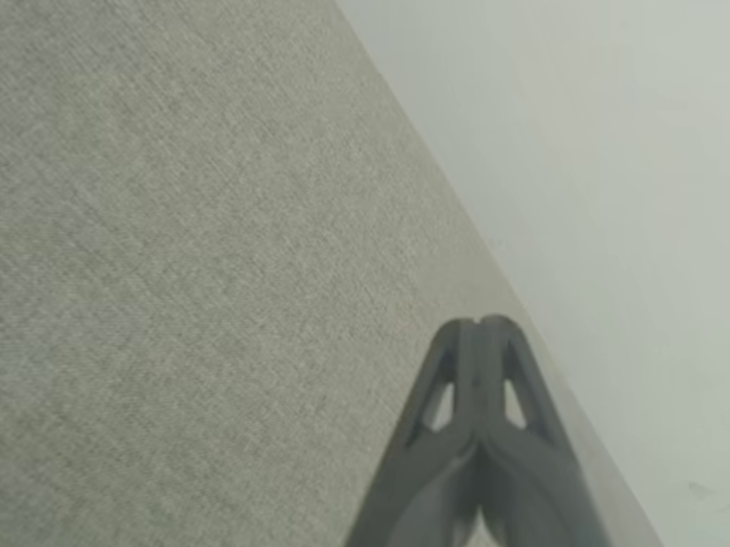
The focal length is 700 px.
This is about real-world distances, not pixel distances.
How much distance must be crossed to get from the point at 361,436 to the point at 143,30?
15.9 centimetres

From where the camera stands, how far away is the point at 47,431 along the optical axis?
176 mm

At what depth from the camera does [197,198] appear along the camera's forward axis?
0.788 ft

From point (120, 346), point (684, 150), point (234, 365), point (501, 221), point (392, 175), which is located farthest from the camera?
point (501, 221)

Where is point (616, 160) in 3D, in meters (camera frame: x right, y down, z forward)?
(0.233, -0.108, 0.625)

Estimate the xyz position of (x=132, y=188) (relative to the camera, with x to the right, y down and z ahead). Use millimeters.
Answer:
(-66, -25, 220)

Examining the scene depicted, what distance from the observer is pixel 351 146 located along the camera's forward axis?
0.339 meters

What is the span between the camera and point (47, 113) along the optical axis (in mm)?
205

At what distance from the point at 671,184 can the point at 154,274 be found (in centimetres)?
54.2

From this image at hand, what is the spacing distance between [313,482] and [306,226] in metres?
0.100

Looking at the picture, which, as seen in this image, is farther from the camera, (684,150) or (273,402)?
(684,150)

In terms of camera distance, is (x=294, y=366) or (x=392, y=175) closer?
(x=294, y=366)

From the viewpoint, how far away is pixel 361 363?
0.283 m

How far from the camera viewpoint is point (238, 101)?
0.278 meters

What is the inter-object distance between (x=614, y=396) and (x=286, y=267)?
63.9 cm

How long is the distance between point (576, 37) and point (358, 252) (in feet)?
1.215

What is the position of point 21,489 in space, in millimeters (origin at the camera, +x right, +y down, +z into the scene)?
(-74, 47, 167)

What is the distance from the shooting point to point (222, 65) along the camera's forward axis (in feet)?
0.913

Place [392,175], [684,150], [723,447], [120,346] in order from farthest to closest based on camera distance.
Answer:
[723,447] → [684,150] → [392,175] → [120,346]

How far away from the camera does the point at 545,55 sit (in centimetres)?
58.8

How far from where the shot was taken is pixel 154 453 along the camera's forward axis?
0.643 feet

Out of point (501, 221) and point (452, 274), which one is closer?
point (452, 274)

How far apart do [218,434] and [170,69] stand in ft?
0.407
